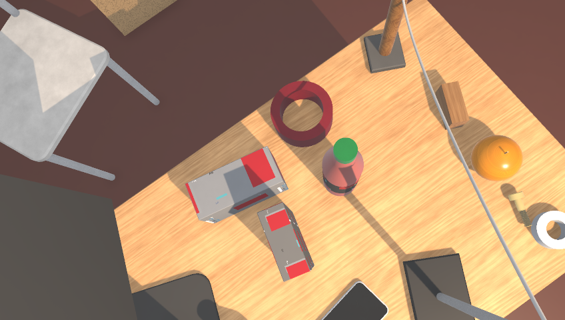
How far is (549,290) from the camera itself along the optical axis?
4.955 ft

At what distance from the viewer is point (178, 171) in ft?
2.517

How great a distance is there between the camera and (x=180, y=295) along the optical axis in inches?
27.95

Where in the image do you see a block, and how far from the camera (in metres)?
(452,105), 0.696 metres

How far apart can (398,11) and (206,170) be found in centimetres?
42.1

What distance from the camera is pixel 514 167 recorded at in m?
0.643

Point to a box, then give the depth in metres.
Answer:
(236, 186), 0.653 metres

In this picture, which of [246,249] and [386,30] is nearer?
[386,30]

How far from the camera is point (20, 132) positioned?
136.1 cm

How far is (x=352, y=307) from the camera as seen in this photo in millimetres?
678

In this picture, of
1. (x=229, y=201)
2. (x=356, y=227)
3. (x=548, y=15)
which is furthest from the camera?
(x=548, y=15)

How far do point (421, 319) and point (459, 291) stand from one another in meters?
0.076

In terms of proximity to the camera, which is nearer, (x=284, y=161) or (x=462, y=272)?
(x=462, y=272)

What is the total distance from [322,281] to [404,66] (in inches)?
16.16

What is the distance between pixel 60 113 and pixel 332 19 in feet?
3.809

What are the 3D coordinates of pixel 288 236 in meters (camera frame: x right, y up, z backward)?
(0.008, -0.103, -0.555)

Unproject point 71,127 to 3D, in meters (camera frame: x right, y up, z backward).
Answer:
(-0.949, 0.145, -1.854)

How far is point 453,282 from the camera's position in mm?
663

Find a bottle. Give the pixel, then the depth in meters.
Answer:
(342, 167), 0.544 meters

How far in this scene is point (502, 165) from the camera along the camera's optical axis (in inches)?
25.28
